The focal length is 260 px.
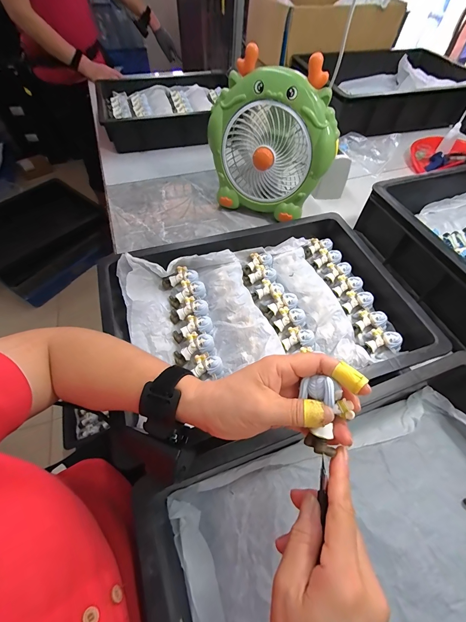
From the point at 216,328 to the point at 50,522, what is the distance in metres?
0.283

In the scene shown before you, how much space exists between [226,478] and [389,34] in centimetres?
157.7

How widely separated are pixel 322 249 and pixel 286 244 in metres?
0.071

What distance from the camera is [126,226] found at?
2.182 feet

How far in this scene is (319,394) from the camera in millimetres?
211

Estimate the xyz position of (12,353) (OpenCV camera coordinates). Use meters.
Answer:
(-0.220, 0.043, 0.264)

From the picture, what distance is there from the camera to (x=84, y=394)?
0.274 metres

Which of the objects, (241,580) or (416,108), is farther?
(416,108)

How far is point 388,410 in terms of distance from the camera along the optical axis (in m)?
0.391

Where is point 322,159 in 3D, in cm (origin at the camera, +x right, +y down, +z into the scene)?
(17.3, -29.2, 50.9)

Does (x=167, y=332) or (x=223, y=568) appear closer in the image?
(x=223, y=568)

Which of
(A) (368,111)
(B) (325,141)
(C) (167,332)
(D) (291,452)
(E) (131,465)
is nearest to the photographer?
(E) (131,465)

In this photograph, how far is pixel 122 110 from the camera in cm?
109.9

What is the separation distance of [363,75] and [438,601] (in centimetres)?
165.9

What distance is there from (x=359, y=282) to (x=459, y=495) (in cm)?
31.6

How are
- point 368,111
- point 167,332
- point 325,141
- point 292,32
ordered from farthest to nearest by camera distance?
point 292,32 → point 368,111 → point 325,141 → point 167,332

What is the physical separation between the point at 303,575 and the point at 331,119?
0.599 m

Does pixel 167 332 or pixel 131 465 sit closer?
pixel 131 465

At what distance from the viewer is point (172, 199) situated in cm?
73.1

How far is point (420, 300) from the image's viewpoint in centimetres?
49.6

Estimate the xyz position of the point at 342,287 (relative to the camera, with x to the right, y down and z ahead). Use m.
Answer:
(0.192, -0.042, 0.466)

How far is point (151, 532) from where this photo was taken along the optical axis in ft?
0.791

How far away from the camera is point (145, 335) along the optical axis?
41.6 centimetres
